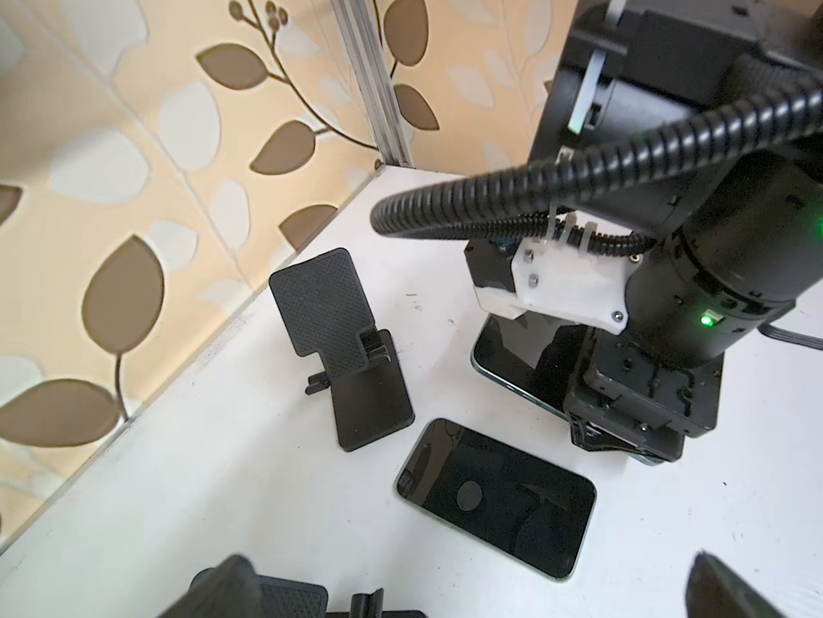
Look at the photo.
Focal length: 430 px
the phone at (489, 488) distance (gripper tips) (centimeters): 24.8
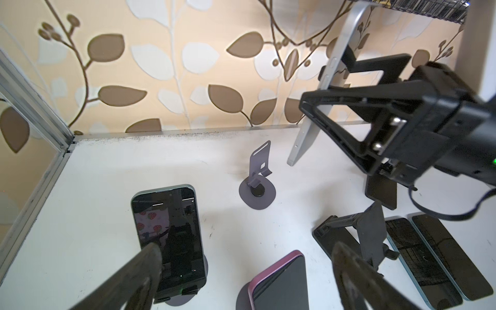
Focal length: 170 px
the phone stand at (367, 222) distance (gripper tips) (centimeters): 25.4
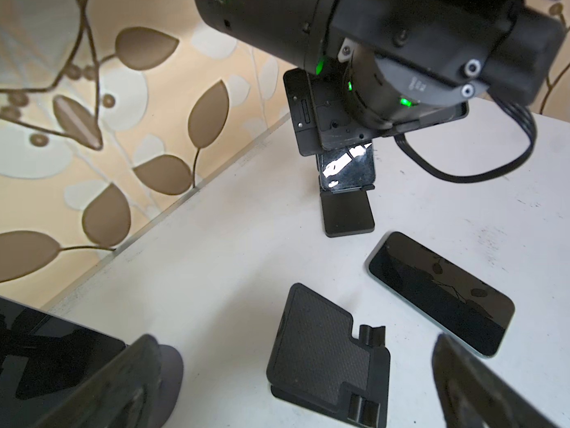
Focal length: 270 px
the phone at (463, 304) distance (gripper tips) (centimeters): 28.6
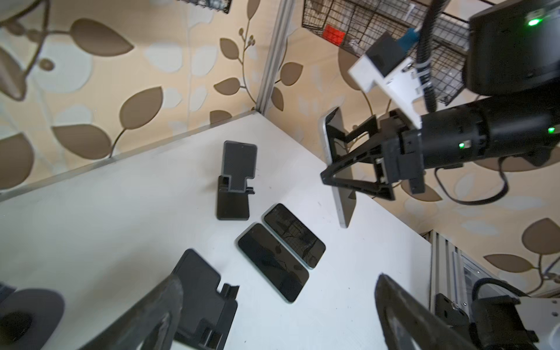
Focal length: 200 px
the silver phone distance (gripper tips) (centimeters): 17.3
